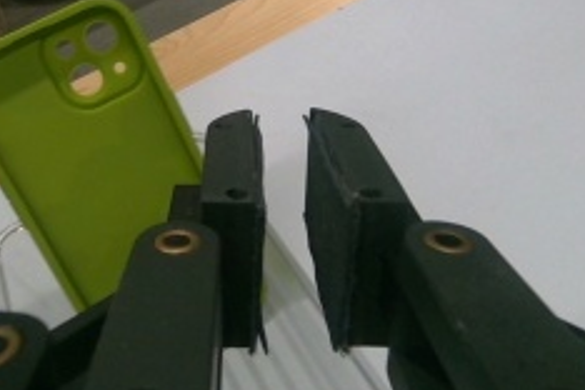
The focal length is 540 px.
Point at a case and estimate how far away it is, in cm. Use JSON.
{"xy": [61, 141], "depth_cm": 21.8}
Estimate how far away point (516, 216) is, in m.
0.256
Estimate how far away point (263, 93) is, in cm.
35.1
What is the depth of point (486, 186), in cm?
27.0
